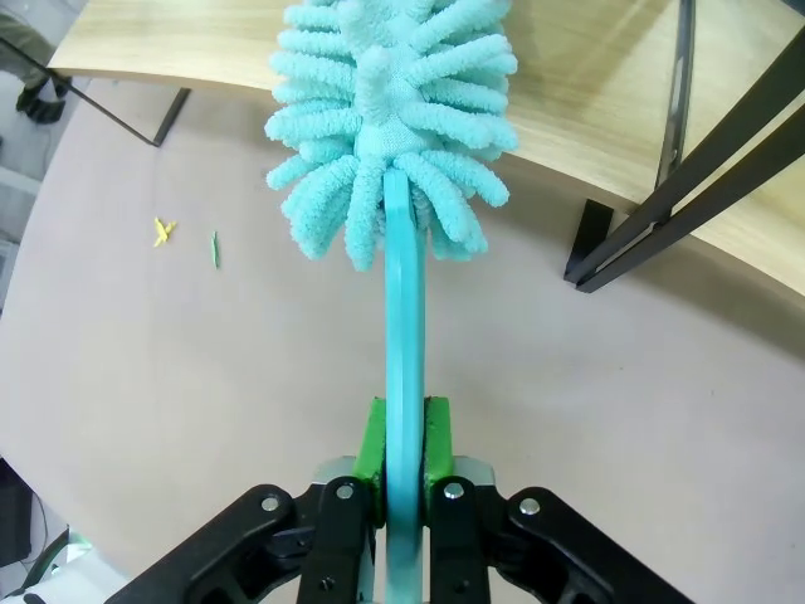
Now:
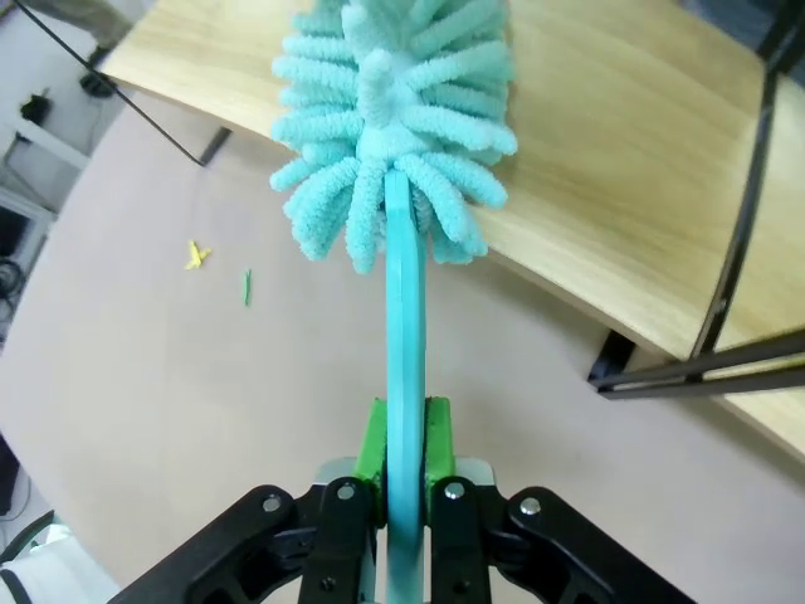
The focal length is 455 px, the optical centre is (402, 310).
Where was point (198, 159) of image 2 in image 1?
[153, 141]
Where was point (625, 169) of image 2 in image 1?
[555, 46]
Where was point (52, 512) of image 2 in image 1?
[66, 532]
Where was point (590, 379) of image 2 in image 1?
[566, 275]
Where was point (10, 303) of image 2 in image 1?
out of view
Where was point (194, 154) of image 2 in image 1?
[149, 136]
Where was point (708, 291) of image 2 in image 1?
[657, 142]
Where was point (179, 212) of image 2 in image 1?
[141, 193]
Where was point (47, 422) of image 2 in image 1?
[44, 431]
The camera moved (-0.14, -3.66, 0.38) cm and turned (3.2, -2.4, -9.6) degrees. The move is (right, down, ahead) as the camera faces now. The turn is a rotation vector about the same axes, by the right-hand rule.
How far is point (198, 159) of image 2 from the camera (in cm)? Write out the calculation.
In image 1: (153, 141)
Lens distortion: too large to triangulate
Depth ≈ 41.0 cm
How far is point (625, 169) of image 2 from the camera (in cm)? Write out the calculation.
In image 1: (555, 46)
Lens distortion: too large to triangulate
Depth ≈ 17.9 cm
